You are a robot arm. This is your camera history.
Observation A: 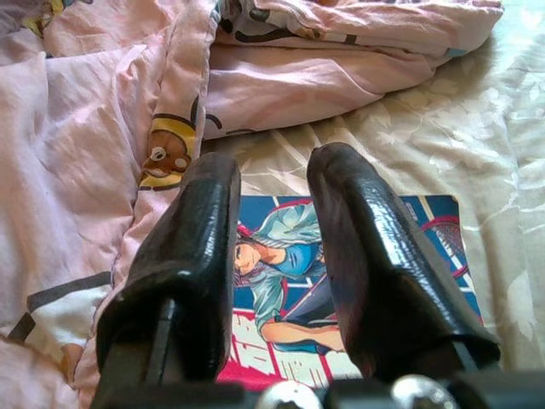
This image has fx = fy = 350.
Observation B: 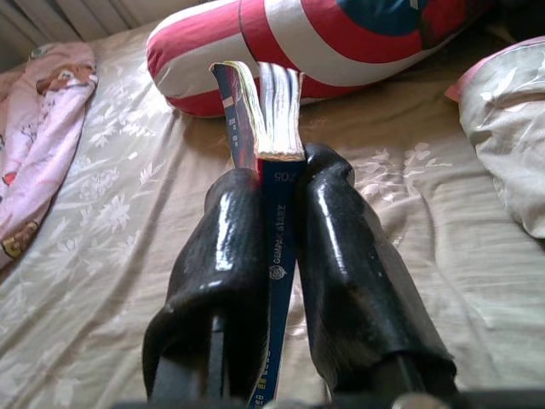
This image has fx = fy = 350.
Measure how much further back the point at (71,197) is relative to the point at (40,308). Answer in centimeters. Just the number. 17.3
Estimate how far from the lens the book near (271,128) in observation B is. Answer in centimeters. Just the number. 8.7
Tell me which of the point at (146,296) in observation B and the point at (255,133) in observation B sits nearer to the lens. point at (255,133) in observation B
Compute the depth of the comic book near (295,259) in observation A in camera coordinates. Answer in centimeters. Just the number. 25.7
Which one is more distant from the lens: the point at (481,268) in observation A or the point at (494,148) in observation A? point at (494,148) in observation A
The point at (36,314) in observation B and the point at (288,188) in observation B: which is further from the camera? point at (36,314) in observation B
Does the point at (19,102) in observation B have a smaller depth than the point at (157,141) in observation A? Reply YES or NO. NO
